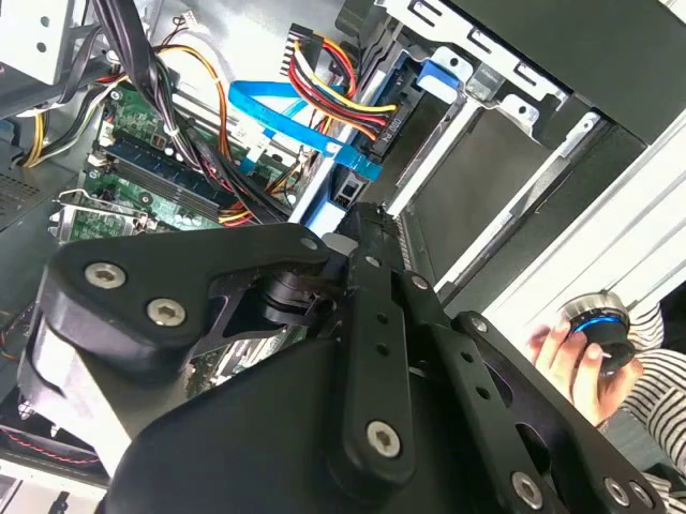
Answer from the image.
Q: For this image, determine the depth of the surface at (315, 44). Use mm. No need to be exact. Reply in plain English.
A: 184 mm or so.
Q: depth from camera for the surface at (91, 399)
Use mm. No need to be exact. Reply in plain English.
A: 65 mm or so.
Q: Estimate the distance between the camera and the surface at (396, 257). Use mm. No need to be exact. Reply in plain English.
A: It's about 136 mm away.
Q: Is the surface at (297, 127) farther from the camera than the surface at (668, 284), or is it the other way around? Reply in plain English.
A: The surface at (668, 284) is further.
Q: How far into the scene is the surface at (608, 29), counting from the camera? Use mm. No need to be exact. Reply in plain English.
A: Looks like 146 mm.
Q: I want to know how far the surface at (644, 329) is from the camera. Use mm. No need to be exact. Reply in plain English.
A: Somewhere near 649 mm.
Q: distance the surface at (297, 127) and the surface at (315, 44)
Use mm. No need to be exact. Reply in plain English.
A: My estimate is 40 mm.
